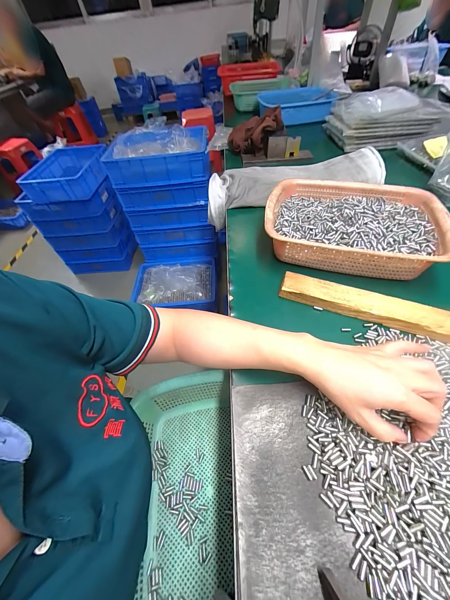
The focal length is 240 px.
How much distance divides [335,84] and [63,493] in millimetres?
1541

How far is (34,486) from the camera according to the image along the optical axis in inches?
6.70

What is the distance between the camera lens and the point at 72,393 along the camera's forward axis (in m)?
0.207

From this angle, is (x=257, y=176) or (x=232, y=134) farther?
(x=232, y=134)

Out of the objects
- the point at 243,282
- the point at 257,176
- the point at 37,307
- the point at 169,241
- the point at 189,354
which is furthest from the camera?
the point at 169,241

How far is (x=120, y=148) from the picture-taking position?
925 millimetres

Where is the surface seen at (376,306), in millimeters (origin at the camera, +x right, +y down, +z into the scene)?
(218, 9, 341)

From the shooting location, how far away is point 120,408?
245mm

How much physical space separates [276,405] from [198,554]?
0.750ft

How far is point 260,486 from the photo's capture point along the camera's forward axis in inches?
9.35

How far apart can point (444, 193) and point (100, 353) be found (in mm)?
720

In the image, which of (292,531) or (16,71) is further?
(16,71)

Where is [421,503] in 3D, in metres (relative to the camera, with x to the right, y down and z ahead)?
(0.173, 0.180, 0.209)

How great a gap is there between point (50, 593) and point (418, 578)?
0.277 m

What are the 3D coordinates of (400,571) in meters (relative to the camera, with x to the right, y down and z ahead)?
(0.144, 0.223, 0.195)

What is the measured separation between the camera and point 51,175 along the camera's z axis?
3.525ft

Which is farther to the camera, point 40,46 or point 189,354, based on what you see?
point 40,46

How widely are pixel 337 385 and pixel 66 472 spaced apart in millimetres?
250

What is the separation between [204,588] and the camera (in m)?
0.288

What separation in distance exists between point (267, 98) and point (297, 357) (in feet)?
3.373

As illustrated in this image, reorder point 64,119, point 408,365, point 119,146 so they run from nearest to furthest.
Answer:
1. point 408,365
2. point 119,146
3. point 64,119

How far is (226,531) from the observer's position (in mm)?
321

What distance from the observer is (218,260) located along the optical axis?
122.1 cm
